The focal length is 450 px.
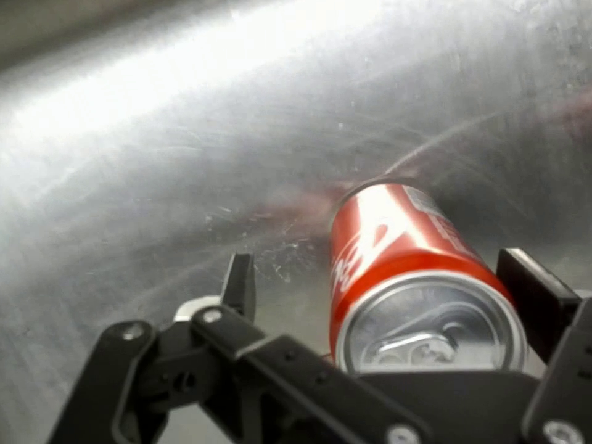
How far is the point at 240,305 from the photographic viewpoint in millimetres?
125

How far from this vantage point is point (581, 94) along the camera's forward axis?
8.01 inches

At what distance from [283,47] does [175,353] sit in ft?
0.494

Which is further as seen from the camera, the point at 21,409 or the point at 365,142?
the point at 21,409

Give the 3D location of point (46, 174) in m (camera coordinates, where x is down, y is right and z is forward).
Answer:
(-0.024, -0.128, 0.230)

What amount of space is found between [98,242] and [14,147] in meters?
0.063

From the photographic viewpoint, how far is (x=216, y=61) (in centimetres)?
20.9

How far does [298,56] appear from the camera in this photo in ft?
0.678

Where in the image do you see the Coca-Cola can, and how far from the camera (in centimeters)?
(409, 253), 13.7 centimeters

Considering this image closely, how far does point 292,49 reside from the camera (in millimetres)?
206

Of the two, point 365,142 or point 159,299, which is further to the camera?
point 159,299

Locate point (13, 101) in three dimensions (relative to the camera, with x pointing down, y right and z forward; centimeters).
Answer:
(-5.9, -13.9, 21.8)

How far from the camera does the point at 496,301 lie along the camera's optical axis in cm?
12.9

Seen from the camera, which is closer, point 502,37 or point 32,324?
point 502,37

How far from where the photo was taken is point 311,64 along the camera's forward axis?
207mm

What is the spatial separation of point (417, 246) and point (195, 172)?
0.420 ft

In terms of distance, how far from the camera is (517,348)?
0.436 ft

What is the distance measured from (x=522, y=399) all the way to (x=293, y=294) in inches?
6.48
